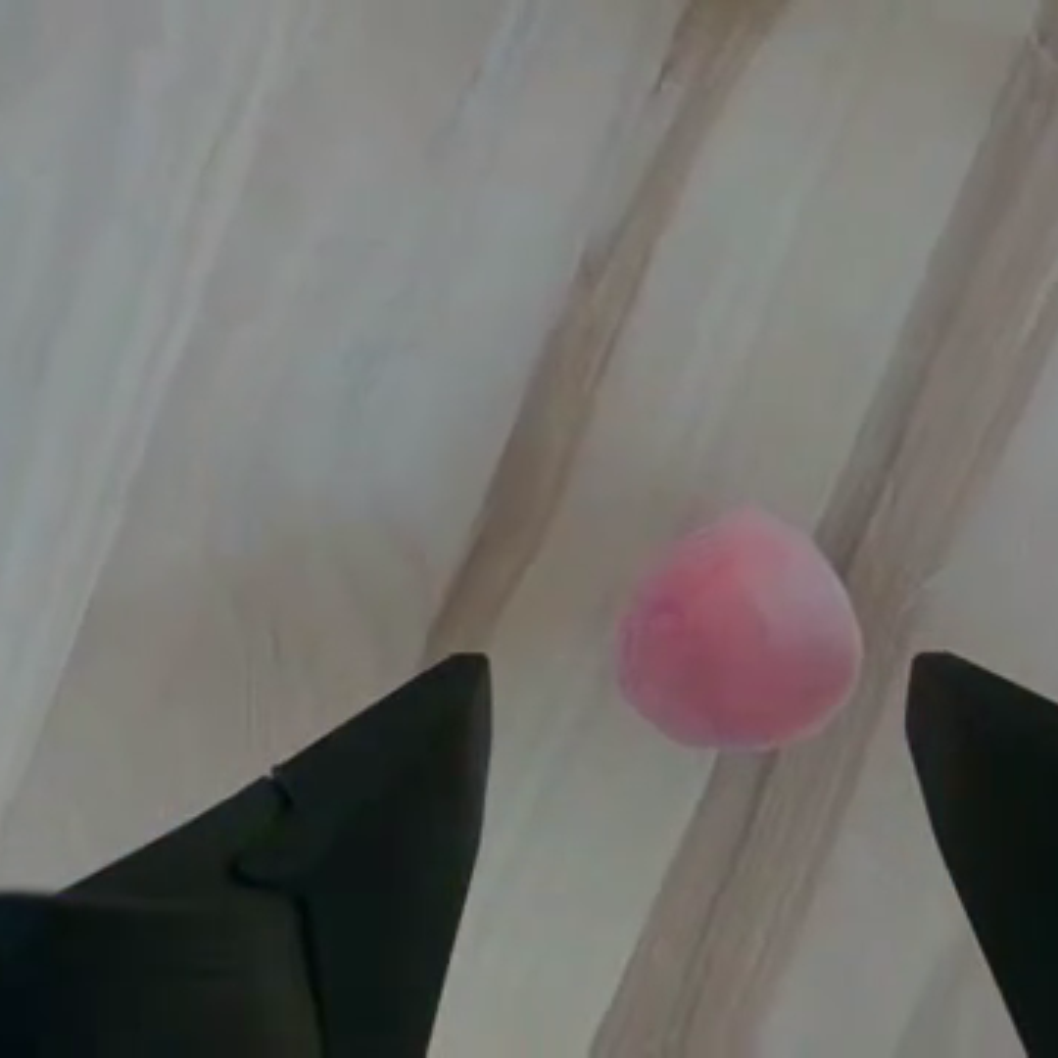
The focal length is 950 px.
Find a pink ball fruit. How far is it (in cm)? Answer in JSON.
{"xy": [742, 636], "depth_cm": 12.0}
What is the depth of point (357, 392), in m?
0.14
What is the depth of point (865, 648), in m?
0.14
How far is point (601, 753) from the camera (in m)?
0.14
